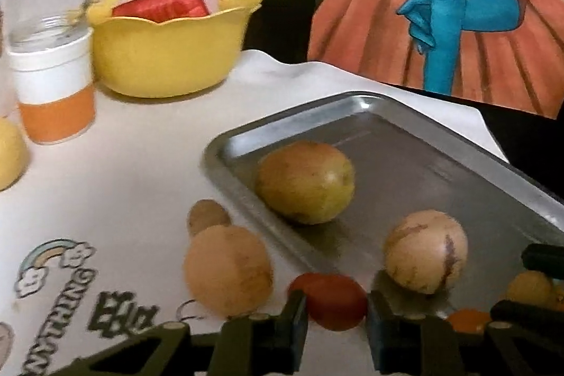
1. Cropping steadily from the left border, which object starts losing pixels first: the pale streaked round fruit seen at (426, 251) or the orange-and-white cup?
the orange-and-white cup
2. Would it be a mistake to say the tan gourd-shaped fruit seen at (227, 270) is farther from the camera than the orange-and-white cup?
yes
3. Pushing it toward the image centre, which direction does the metal tray seen at (481, 177) go: left or right?
left
4. Splitting the image with a vertical line between the orange-and-white cup and the small red tomato seen at (331, 300), is the orange-and-white cup in the left or right part?
left
5. If a caption for this image read 'the small red tomato seen at (331, 300) is on the right, the pale streaked round fruit seen at (426, 251) is on the left', would the caption contain an error?
yes
